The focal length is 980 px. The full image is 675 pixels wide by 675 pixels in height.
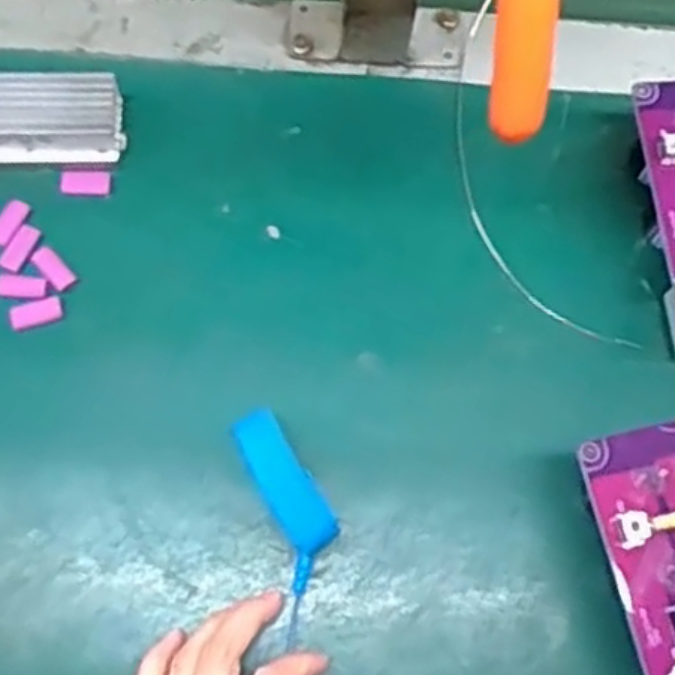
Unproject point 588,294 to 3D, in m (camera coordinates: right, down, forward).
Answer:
(0.133, -0.023, 0.514)

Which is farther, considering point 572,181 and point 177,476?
point 572,181

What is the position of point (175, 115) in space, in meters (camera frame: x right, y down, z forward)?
(-0.089, -0.123, 0.534)

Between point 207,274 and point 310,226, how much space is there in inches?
2.43

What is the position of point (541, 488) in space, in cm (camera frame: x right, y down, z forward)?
(10.1, 7.4, 48.7)

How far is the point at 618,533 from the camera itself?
0.429m

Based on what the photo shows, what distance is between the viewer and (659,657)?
0.414 m

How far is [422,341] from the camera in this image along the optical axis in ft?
1.663

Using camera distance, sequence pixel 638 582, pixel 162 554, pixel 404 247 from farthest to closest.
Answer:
pixel 404 247, pixel 162 554, pixel 638 582

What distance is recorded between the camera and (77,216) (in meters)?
0.513

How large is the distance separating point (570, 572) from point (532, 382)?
0.305 ft

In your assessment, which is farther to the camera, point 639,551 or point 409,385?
point 409,385

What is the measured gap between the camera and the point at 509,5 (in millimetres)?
183

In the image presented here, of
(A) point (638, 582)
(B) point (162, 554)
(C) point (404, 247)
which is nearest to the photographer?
(A) point (638, 582)

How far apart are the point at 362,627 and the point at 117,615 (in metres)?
0.113

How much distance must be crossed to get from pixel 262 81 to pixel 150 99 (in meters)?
0.063

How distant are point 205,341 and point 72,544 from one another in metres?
0.114

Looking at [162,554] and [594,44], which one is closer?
[162,554]

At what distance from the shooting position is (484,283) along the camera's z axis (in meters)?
0.513

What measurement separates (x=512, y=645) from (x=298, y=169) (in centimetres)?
26.6

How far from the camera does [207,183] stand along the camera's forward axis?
1.722 feet

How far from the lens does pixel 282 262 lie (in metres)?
0.518

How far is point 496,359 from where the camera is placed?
501 mm
